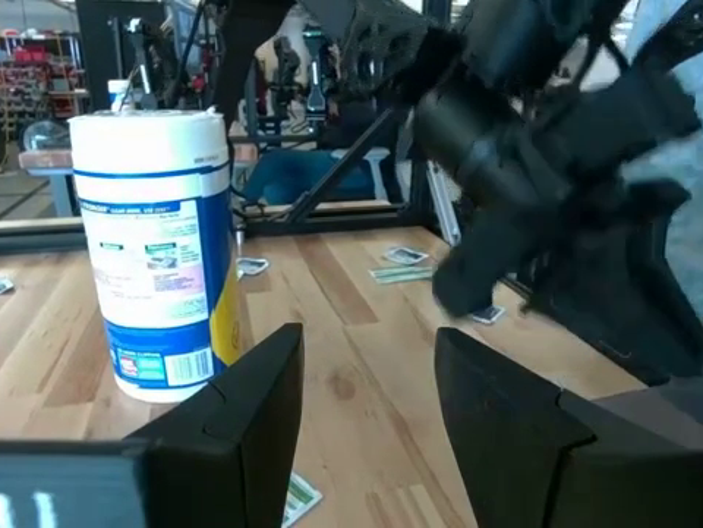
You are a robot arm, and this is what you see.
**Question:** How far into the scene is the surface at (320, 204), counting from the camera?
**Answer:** 89.8 centimeters

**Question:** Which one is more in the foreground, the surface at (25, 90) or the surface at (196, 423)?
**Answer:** the surface at (196, 423)

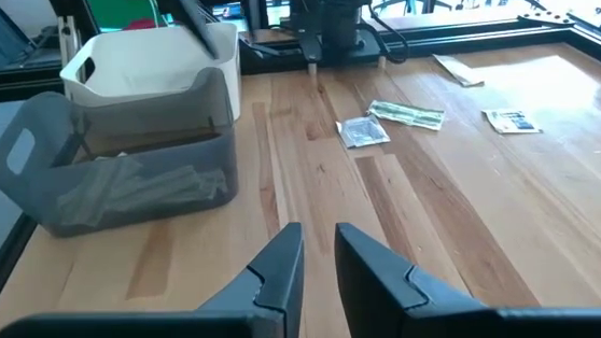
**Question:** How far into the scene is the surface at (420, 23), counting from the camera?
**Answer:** 60.6 centimeters

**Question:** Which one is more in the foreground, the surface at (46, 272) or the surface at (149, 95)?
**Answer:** the surface at (46, 272)

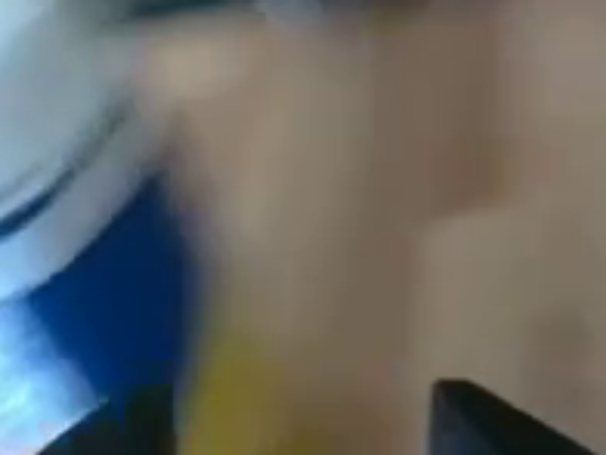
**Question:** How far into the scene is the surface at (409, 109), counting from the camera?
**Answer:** 53.7 centimeters

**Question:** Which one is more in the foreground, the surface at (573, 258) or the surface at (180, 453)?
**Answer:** the surface at (180, 453)

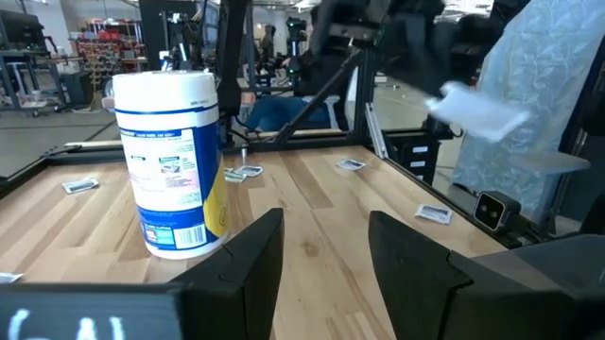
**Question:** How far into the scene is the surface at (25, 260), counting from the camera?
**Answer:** 39.0 centimeters

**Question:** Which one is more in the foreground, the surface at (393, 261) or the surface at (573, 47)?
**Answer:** the surface at (393, 261)

